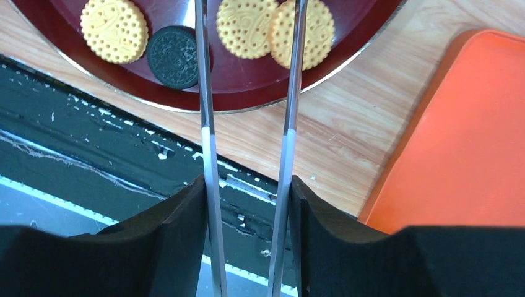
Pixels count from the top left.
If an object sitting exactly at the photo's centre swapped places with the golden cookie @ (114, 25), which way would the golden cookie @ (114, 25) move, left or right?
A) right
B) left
A)

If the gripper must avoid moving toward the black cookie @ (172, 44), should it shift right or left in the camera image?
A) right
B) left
A)

